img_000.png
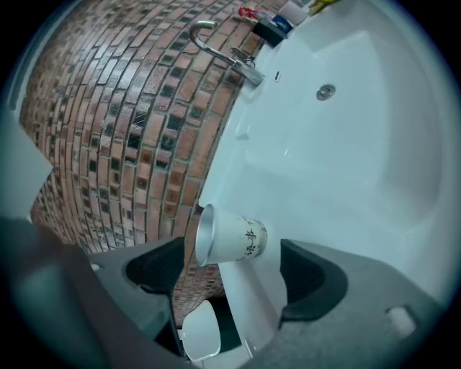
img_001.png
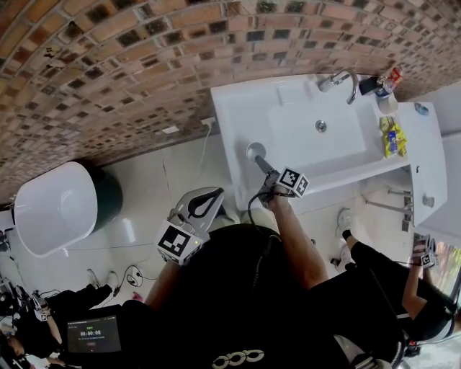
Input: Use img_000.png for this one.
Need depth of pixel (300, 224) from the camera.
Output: 10.5 cm.
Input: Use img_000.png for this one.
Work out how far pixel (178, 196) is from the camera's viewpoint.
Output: 39.4 cm.
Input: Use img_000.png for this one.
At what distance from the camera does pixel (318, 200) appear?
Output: 9.5 cm.
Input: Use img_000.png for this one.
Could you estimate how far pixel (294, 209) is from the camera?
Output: 11.7 cm.
